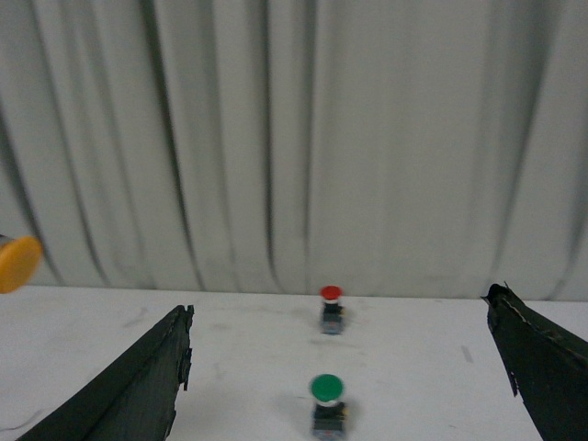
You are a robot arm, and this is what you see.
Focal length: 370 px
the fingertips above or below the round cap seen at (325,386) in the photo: Above.
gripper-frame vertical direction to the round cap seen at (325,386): Down.
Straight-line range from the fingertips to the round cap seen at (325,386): 33.6 centimetres.
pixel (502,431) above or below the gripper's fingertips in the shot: Below.
